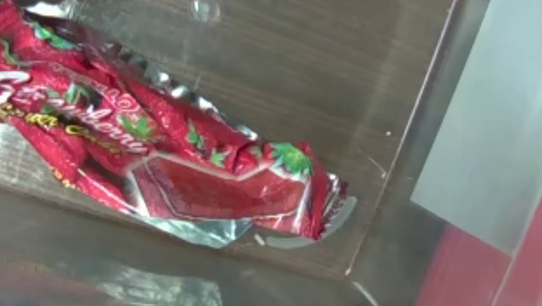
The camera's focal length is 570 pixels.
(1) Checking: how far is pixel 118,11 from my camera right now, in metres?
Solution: around 0.201 metres
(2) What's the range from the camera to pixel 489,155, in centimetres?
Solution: around 16.6 centimetres
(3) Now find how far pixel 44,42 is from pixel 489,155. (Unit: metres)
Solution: around 0.133 metres
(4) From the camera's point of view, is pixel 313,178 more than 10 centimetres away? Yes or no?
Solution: yes
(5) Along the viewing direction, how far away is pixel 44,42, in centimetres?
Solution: around 17.1 centimetres
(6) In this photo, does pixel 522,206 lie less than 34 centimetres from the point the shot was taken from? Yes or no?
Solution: yes
